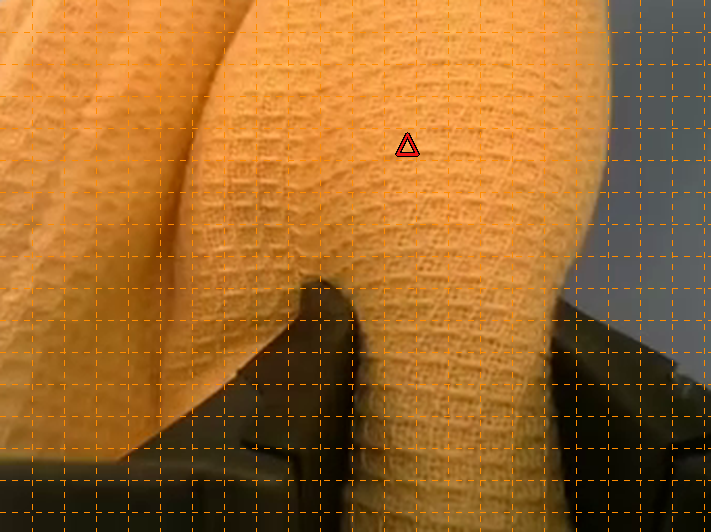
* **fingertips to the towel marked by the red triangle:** 3.6 cm
